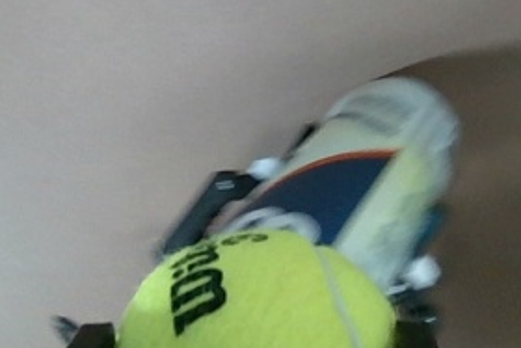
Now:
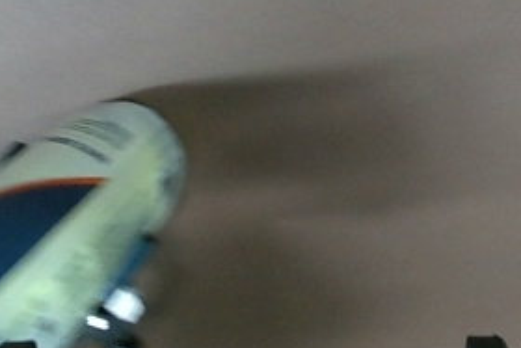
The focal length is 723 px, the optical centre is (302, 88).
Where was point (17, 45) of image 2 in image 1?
[290, 33]
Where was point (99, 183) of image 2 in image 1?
[393, 154]
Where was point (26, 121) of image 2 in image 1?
[302, 104]
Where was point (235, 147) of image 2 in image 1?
[511, 115]
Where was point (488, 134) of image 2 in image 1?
out of view
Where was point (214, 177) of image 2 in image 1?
[490, 146]
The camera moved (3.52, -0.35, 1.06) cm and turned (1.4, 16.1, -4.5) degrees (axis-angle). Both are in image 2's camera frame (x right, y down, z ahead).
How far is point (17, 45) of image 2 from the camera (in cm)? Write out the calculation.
In image 1: (290, 33)
Lens distortion: small
Corrected for the turn = (290, 33) rotated by (-1.4, -16.1, 4.5) degrees = (85, 40)
Shift in x = 85 − 17 = 68 px
Pixels from centre = 85 − 302 = -217 px
Depth = (focal length × move right − pixels from centre × move ahead) ÷ shift = (723 × 3.52 − (-217) × 1.06) ÷ 68 = (2544.96 − (-230.02)) ÷ 68 = 2774.98 ÷ 68 = 40.8 cm
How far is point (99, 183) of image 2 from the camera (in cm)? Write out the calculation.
In image 1: (393, 154)
Lens distortion: small
Corrected for the turn = (393, 154) rotated by (-1.4, -16.1, 4.5) degrees = (182, 171)
Shift in x = 182 − 99 = 83 px
Pixels from centre = 182 − 302 = -120 px
Depth = (focal length × move right − pixels from centre × move ahead) ÷ shift = (723 × 3.52 − (-120) × 1.06) ÷ 83 = (2544.96 − (-127.2)) ÷ 83 = 2672.16 ÷ 83 = 32.2 cm
